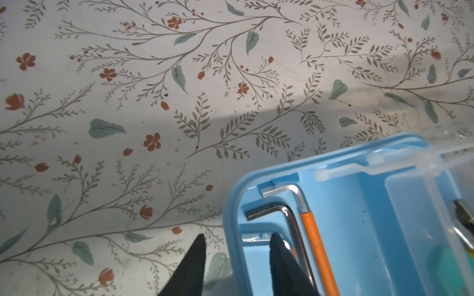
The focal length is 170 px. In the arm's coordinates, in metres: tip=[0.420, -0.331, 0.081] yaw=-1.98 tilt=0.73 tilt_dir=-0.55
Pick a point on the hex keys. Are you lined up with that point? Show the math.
Hex keys: at (282, 189)
Going straight down, the gripper lands at: (226, 224)
Offset right in the image ≈ 0.053 m
Offset up in the image ≈ 0.031 m
Image right, in the arm's axes = (cos(yaw), sin(yaw)) = (cos(-1.98), sin(-1.98)) = (-0.398, -0.917)
Image up, in the arm's axes = (-sin(yaw), cos(yaw)) = (0.917, -0.398)
Move = offset right × image right + offset up × image up = 0.053 × (-0.398, -0.917) + 0.031 × (0.917, -0.398) = (0.007, -0.061) m
Goal = tip + move = (0.420, -0.331) + (0.007, -0.061) = (0.427, -0.392) m
Distance to move = √(0.007² + (-0.061)²) = 0.061 m
Lined up (within 0.02 m)? 0.061 ≥ 0.02, so no
